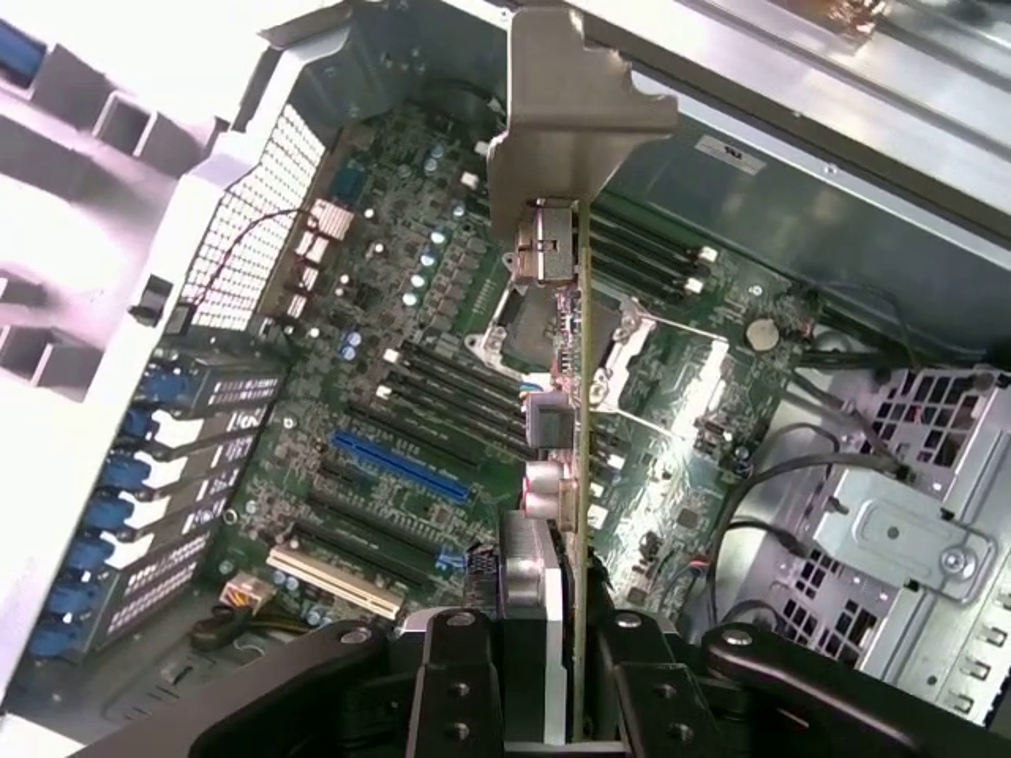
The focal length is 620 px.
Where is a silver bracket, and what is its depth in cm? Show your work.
Pixel: (886, 529)
Endpoints: (837, 505), (983, 578)
Apparent size = √((983 - 837)² + (578 - 505)²) = 163 px
Real size ≈ 8.2 cm
Distance from the camera = focal length × real size / apparent size = 620 × 8.2 / 163 = 31.2 cm
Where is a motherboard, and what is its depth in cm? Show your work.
Pixel: (387, 466)
Endpoints: (279, 326), (716, 517)
Apparent size = √((716 - 279)² + (517 - 326)²) = 477 px
Real size ≈ 29.2 cm
Distance from the camera = focal length × real size / apparent size = 620 × 29.2 / 477 = 38.0 cm
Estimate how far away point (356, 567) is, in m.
0.387
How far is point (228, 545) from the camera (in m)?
0.389
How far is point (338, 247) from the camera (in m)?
0.373
